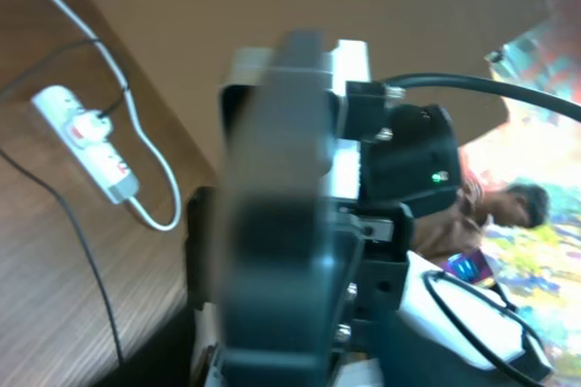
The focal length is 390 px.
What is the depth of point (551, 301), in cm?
252.5
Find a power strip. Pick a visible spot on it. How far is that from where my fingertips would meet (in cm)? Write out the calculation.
Where the fingertips would meet: at (290, 309), depth: about 9.5 cm
Power strip: at (83, 129), depth: about 58.1 cm
Forward = object depth - fingertip depth = 58.1 - 9.5 = 48.6 cm
Right of the fingertips: about -31.4 cm
Down from the fingertips: about -9.7 cm
Distance = sqrt(forward^2 + right^2 + down^2) = sqrt(48.6^2 + (-31.4)^2 + (-9.7)^2) = 58.7 cm
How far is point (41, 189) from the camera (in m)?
0.52
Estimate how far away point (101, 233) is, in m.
0.57
